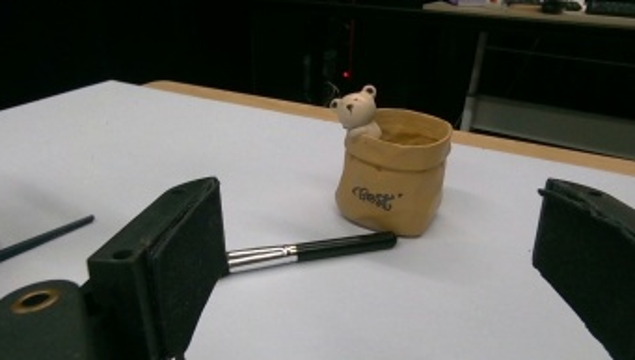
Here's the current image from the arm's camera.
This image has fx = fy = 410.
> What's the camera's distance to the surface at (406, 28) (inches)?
About 67.0 inches
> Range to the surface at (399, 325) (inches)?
About 9.2 inches
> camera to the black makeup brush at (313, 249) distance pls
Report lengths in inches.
About 11.0 inches
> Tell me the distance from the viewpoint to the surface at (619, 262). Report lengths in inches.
About 2.8 inches
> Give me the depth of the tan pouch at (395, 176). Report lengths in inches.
About 10.9 inches
